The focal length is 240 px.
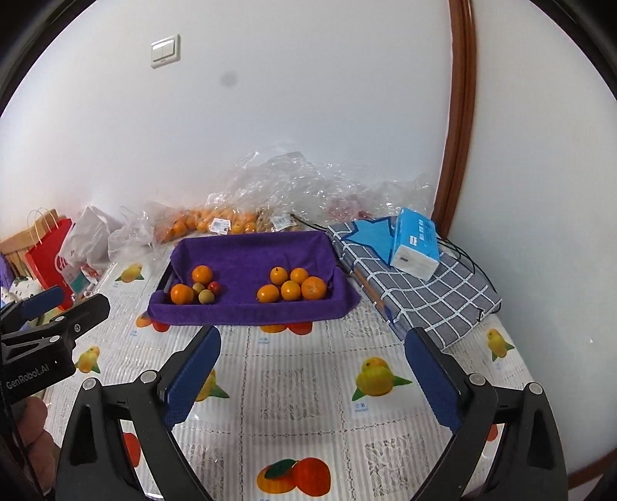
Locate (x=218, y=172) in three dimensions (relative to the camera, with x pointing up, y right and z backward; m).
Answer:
(0.243, -0.256, -0.574)

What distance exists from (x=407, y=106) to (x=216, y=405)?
2.476 feet

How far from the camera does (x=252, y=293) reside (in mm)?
406

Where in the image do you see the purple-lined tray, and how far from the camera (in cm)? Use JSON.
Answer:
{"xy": [246, 308], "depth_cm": 34.1}

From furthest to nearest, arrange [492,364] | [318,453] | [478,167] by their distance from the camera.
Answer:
[478,167], [492,364], [318,453]

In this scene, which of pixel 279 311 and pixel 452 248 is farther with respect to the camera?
pixel 452 248

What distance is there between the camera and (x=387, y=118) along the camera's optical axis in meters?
0.521

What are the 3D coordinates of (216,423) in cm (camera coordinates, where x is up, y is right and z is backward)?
(-20.1, -12.0, -22.7)

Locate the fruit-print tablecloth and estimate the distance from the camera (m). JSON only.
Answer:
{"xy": [308, 385], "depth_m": 0.281}

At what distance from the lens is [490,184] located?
46.3 centimetres

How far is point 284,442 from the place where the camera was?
0.218m

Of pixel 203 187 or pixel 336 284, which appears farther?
pixel 203 187

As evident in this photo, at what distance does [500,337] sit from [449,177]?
477 mm

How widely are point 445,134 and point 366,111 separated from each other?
0.831ft

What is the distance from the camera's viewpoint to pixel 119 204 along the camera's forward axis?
578 millimetres

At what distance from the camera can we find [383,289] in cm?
36.2

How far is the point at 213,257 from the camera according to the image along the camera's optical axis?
0.485 m

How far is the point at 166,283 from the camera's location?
38.1 cm

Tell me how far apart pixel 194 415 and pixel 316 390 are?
0.541 ft
